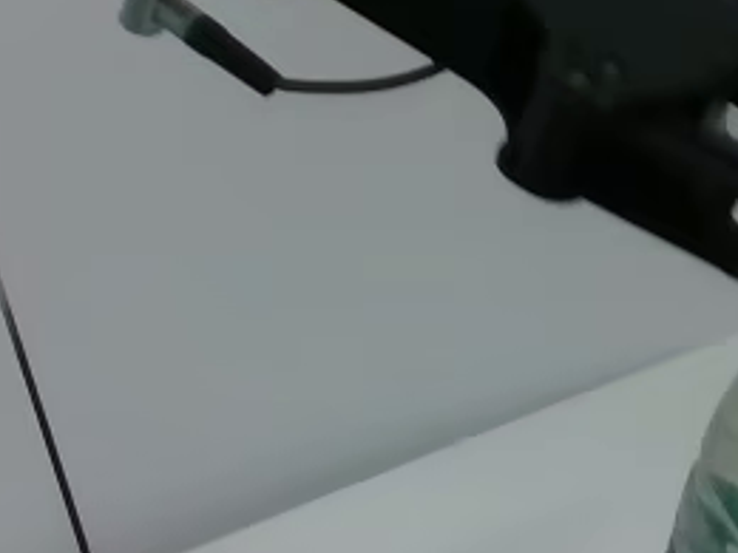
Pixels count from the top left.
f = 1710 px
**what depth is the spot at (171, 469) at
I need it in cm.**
89.4 centimetres

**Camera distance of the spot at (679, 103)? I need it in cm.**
32.3 centimetres

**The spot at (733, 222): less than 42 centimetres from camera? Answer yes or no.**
yes

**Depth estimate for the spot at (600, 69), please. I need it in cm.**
31.7 centimetres

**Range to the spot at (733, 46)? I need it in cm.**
33.2 centimetres

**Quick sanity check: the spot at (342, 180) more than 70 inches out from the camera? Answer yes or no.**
no

